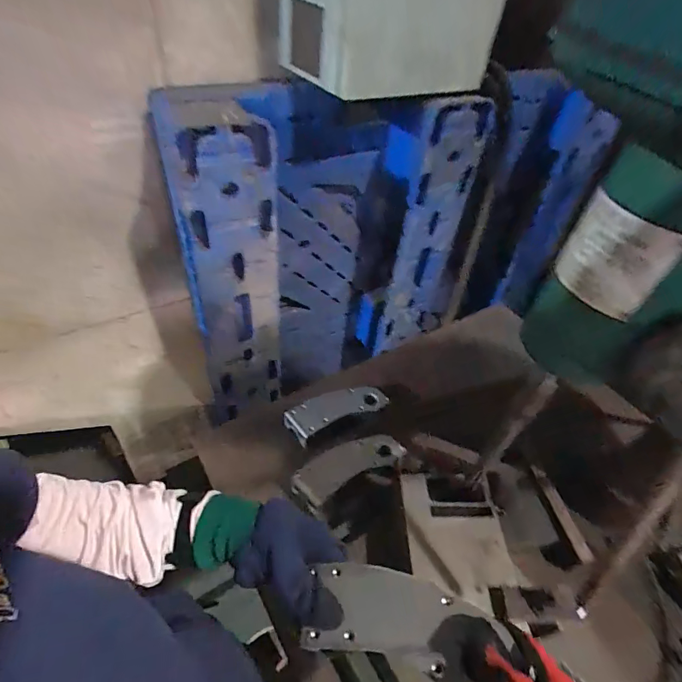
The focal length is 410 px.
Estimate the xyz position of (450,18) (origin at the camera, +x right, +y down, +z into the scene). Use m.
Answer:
(0.173, -0.509, 0.647)

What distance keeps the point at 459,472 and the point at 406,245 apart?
51.5cm

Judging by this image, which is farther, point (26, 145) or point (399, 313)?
point (399, 313)

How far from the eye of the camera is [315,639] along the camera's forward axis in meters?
0.330

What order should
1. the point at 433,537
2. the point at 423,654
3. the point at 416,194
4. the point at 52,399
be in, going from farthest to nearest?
the point at 52,399
the point at 416,194
the point at 433,537
the point at 423,654

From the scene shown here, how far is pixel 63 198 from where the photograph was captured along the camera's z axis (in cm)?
61.2

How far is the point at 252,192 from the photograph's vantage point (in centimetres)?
62.6

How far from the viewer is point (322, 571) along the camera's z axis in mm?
356

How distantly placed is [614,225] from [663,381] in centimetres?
9.9

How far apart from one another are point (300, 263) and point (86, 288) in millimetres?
421

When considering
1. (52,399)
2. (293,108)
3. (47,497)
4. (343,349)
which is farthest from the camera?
(343,349)

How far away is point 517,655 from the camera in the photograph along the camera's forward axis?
0.270 meters

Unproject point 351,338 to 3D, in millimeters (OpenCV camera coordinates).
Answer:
(28, -8, 1147)

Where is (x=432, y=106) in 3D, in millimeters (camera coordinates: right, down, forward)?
(155, -399, 698)

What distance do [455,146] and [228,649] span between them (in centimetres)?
80.4

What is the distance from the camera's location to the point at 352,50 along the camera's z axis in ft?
2.163

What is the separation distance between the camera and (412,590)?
323 millimetres

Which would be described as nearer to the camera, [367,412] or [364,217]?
[367,412]

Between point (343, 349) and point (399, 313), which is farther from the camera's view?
point (343, 349)

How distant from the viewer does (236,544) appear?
369mm

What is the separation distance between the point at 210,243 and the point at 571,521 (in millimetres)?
661

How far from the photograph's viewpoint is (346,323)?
3.684ft

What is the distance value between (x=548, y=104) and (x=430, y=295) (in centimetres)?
49.2
